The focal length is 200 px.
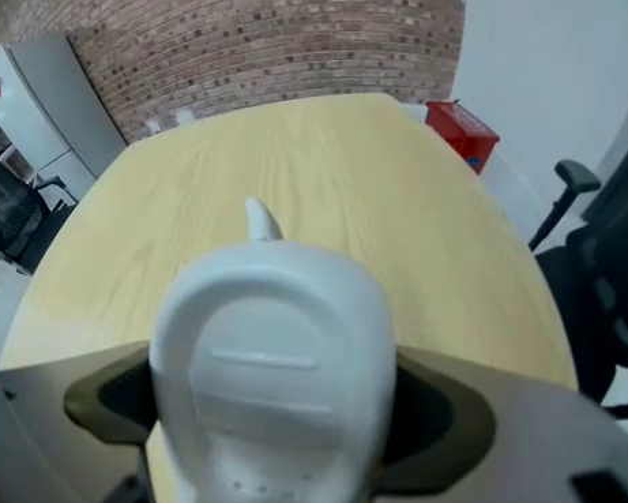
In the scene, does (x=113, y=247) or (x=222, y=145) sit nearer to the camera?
(x=113, y=247)

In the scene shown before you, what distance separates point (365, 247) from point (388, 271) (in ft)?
0.078

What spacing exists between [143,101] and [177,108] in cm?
27.5

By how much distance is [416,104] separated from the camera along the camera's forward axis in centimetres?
125.5

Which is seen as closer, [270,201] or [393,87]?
[270,201]

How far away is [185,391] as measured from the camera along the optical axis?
65 millimetres

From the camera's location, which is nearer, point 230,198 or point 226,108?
point 230,198

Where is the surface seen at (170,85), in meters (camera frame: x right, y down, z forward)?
(-0.890, -1.118, 0.906)

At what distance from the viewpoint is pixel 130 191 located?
211mm

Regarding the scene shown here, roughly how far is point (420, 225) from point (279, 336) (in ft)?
0.464

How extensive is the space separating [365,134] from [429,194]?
4.81 inches

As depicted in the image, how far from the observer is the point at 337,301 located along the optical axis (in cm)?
7.1

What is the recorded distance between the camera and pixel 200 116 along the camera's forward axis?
114.8 cm

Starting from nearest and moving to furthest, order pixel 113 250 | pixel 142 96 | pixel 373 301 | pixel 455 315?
pixel 373 301 → pixel 455 315 → pixel 113 250 → pixel 142 96

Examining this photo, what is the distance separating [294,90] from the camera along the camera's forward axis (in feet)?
3.697

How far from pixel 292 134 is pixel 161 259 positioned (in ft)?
0.733

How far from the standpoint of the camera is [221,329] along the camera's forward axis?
68 mm

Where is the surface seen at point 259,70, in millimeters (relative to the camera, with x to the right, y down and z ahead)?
(-283, -1122, 980)

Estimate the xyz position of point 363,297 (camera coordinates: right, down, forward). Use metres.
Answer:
(0.018, 0.016, 0.073)

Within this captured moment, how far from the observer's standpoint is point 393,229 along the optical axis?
0.520 feet

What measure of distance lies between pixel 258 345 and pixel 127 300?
0.141 m

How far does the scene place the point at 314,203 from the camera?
17.5cm

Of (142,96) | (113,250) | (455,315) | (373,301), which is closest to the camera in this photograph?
(373,301)
